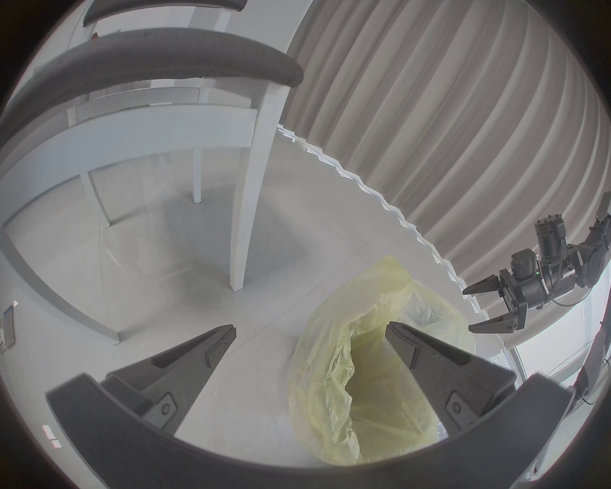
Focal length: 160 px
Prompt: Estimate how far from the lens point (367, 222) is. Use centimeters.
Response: 89.8 cm

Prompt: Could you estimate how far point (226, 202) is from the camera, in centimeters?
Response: 59.3 cm

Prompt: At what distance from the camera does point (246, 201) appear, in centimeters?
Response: 21.6 cm

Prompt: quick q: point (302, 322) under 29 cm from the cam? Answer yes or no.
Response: no

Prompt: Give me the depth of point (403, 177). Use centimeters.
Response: 104.4 cm

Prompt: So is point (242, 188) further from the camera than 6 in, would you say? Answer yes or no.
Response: yes

